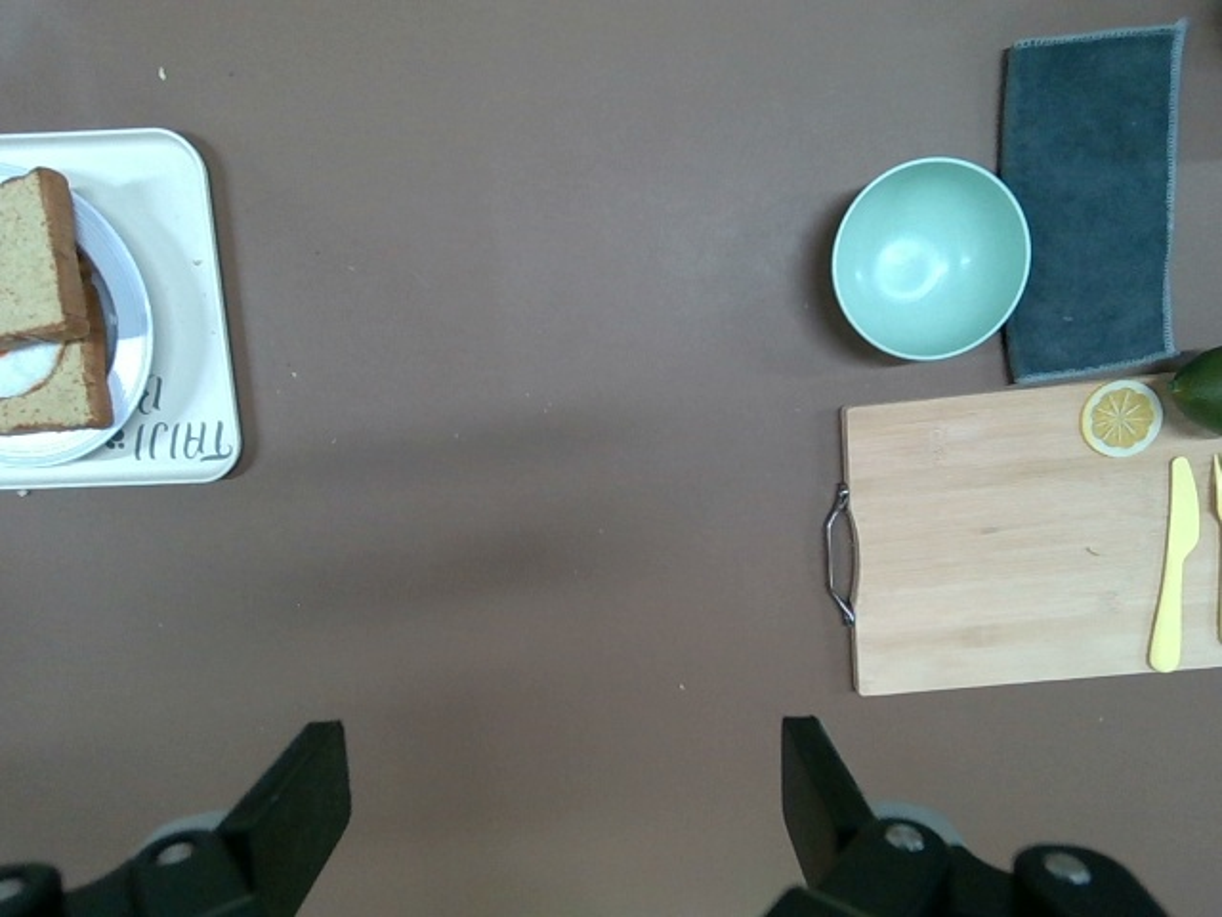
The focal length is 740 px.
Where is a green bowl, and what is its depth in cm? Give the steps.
Position in the image: (930, 253)
Opposite edges: (931, 159), (931, 358)
Apparent size = 358 − 159 = 199 px
Actual size ≈ 13.2 cm
Depth = focal length × actual size ÷ apparent size = 740 × 13.2 ÷ 199 = 49.1 cm
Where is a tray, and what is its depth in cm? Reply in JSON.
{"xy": [142, 176], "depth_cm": 55.0}
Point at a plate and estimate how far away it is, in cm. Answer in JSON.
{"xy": [117, 276], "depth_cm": 55.9}
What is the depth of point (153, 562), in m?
0.605
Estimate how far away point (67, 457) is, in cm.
58.2
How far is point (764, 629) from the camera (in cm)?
59.7
